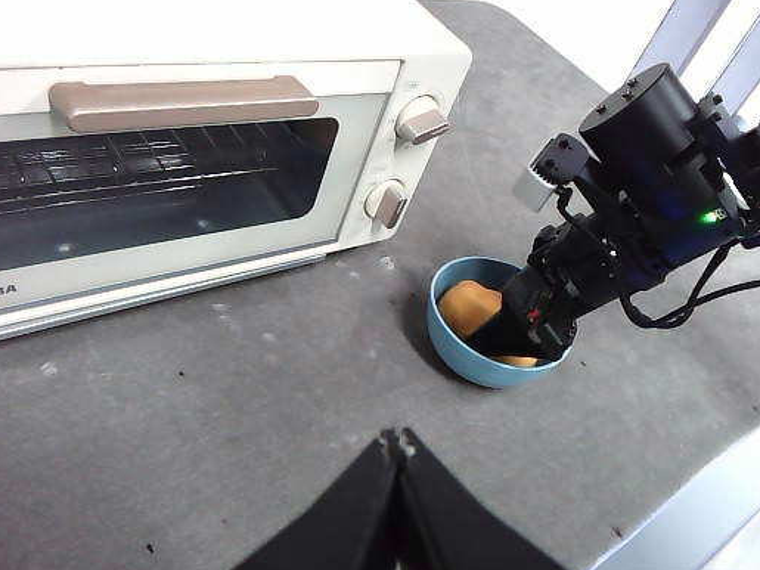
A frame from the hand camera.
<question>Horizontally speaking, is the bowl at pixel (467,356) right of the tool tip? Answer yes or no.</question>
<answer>yes</answer>
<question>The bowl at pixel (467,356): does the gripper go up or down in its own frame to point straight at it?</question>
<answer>down</answer>
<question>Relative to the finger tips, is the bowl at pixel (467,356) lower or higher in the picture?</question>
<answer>higher</answer>
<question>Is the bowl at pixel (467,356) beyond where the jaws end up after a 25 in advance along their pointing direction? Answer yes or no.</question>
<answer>no</answer>
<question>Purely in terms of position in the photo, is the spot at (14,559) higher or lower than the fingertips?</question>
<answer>lower</answer>
